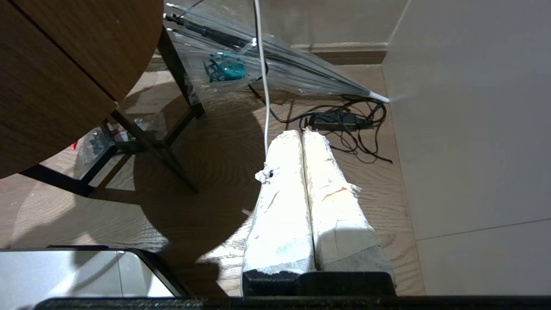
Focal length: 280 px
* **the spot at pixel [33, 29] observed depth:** 7.6 inches
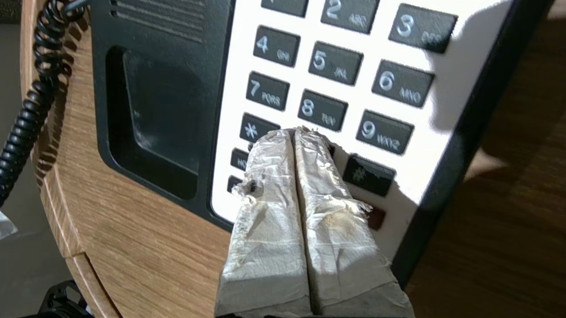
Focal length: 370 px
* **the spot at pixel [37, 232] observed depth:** 22.2 inches
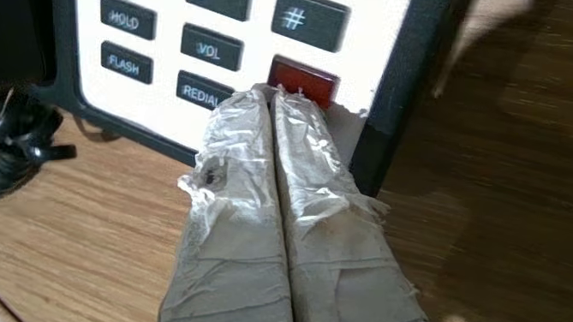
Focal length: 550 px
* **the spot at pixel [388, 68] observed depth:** 4.2 inches
